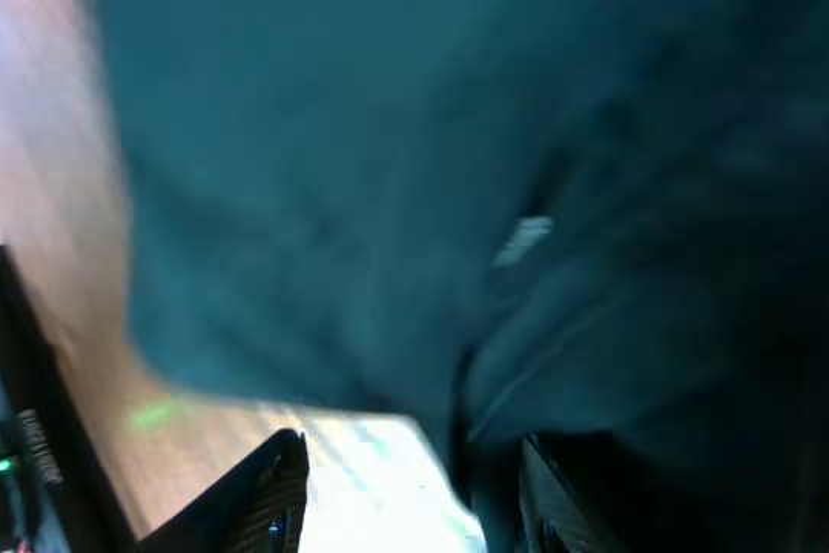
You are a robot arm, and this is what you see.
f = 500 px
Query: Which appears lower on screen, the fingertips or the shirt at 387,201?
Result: the fingertips
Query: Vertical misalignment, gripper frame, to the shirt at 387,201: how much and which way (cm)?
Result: up: 3.5
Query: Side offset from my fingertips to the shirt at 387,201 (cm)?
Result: left: 0.6
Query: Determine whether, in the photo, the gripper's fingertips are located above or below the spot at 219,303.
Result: below
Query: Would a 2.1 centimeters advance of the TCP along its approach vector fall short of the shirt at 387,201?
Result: yes
